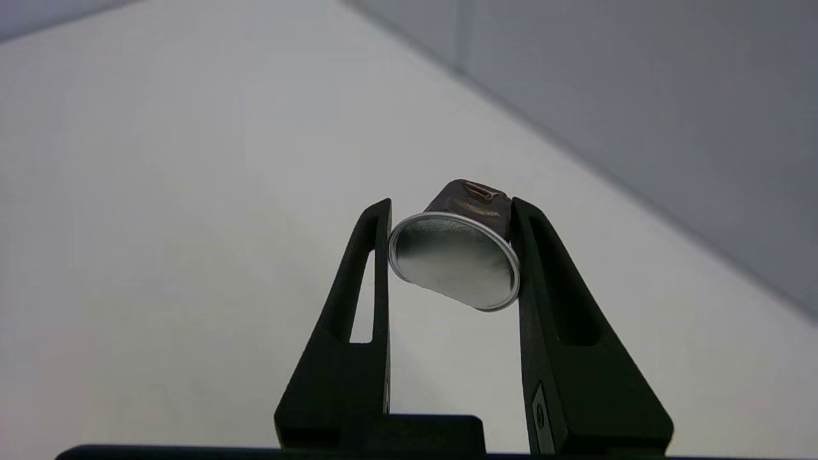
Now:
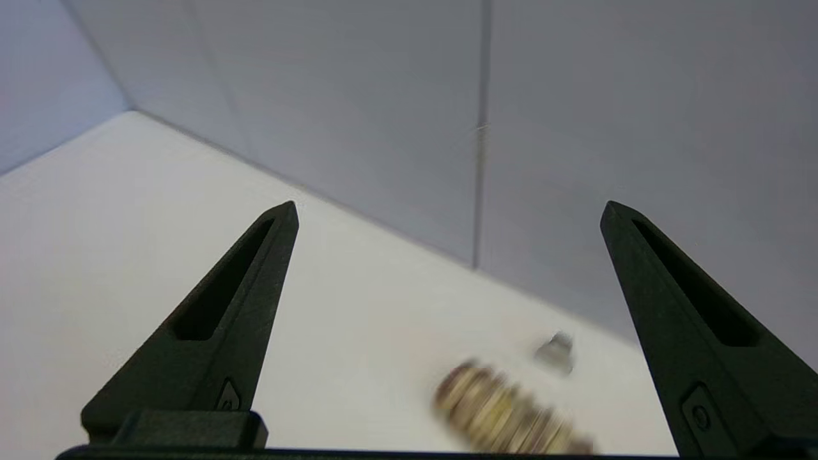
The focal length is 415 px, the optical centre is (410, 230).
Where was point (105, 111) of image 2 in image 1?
out of view
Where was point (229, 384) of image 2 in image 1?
on the gripper
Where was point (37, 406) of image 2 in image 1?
[128, 361]
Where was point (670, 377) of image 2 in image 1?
on the gripper
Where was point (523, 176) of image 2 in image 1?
out of view
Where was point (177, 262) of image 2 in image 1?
[338, 187]
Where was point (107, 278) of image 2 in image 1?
[241, 184]
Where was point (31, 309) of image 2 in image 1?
[143, 203]
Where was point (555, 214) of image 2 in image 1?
out of view
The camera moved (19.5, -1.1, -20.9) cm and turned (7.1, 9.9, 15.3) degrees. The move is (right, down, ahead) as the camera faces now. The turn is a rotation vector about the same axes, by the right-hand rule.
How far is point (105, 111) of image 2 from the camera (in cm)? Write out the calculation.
Match in image 1: out of view, so can't triangulate
Depth ≈ 84.6 cm
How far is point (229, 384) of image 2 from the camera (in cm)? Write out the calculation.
Match in image 1: it moves with the camera, so can't triangulate
Depth ≈ 8.4 cm
